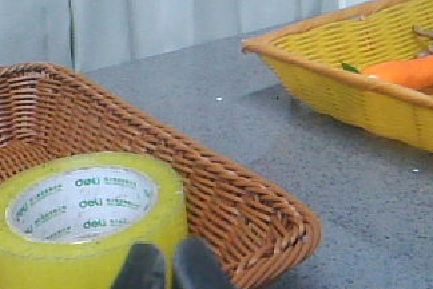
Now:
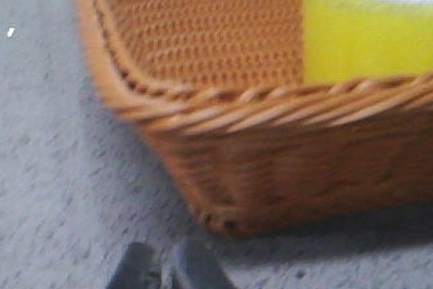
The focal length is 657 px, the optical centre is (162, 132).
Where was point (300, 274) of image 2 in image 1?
out of view
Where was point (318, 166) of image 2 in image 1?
out of view
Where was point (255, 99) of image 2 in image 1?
out of view
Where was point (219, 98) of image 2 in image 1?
out of view
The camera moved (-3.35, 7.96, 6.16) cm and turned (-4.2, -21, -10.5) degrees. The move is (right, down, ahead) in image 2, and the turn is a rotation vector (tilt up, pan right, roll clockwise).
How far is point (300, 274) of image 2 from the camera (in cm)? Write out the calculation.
Same point in image 1: out of view, so can't triangulate
Depth ~ 21.9 cm
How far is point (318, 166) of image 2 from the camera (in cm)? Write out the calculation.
Same point in image 1: out of view, so can't triangulate
Depth ~ 20.3 cm
